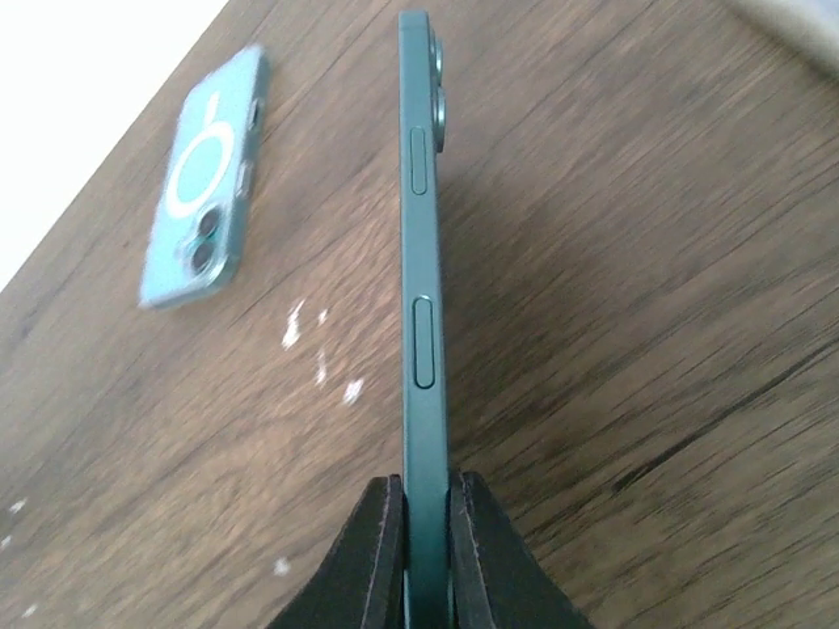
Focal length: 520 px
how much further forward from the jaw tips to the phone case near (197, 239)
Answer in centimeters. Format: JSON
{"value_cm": 17.7}

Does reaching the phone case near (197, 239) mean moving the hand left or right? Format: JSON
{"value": "left"}

